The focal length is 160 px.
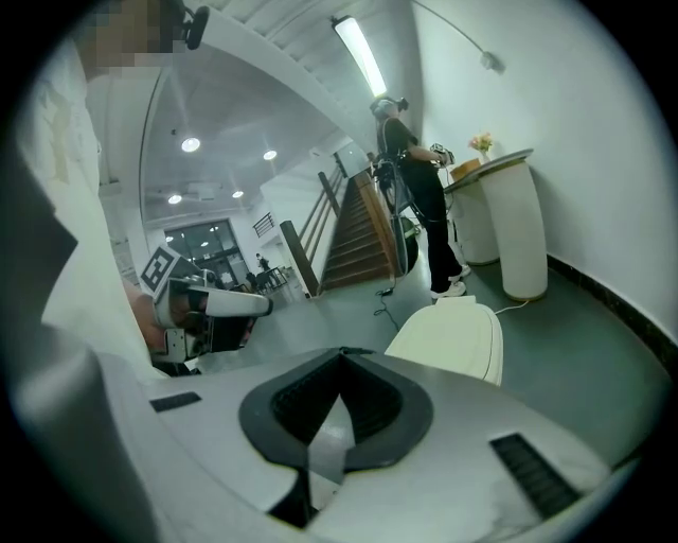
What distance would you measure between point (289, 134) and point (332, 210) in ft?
10.94

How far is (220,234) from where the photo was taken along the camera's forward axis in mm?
6542

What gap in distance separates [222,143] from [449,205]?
5.99 m

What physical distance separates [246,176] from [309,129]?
3.11m

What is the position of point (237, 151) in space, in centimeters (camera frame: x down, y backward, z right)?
(-381.8, -402.9, -337.9)

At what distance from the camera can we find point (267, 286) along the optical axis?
18.268ft

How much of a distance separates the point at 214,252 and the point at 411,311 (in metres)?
8.07

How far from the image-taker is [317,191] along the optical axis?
3.75 m

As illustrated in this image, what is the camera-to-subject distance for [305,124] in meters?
4.12

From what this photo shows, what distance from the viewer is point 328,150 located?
5.32m

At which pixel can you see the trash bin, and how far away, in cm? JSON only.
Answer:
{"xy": [453, 339], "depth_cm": 25.0}

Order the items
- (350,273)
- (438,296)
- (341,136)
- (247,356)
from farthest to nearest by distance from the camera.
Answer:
1. (341,136)
2. (350,273)
3. (247,356)
4. (438,296)

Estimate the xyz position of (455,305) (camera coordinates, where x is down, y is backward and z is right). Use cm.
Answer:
(10.1, -34.6, 29.2)

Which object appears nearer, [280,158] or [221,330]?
[221,330]

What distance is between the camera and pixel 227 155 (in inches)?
155.96

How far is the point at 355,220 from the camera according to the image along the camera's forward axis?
3.57m

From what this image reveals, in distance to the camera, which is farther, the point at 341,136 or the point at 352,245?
the point at 341,136

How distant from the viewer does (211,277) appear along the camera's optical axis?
0.22 metres
